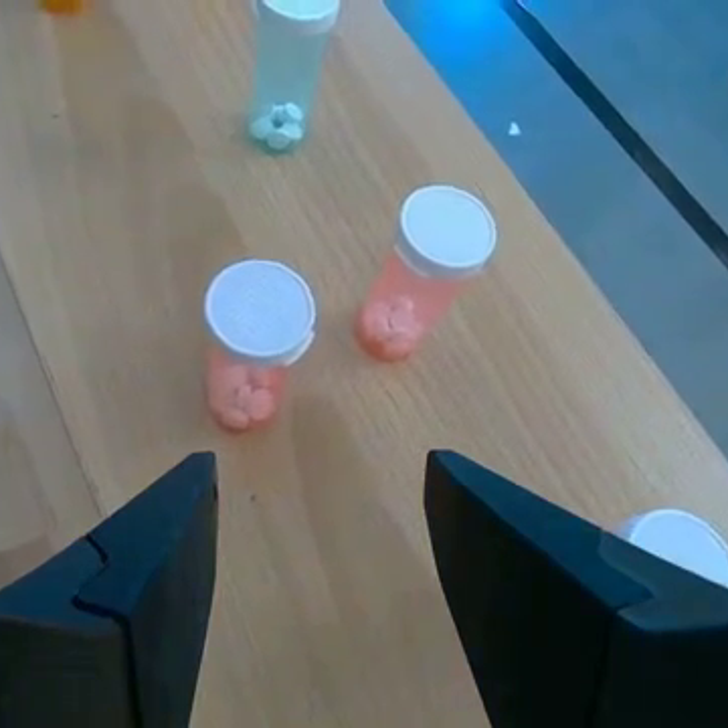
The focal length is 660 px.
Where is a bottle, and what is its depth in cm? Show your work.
Pixel: (443, 251)
Edge pixels: (386, 261), (459, 291)
Apparent size = √((459 − 386)² + (291 − 261)²) = 79 px
True size ≈ 2.1 cm
Distance = focal length × true size / apparent size = 660 × 2.1 / 79 = 17.5 cm
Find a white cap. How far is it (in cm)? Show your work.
Pixel: (259, 304)
Edge pixels: (205, 312), (314, 312)
Apparent size = 314 − 205 = 109 px
True size ≈ 2.6 cm
Distance = focal length × true size / apparent size = 660 × 2.6 / 109 = 15.7 cm
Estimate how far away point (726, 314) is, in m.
1.483
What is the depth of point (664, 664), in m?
0.053
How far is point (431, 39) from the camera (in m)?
1.755
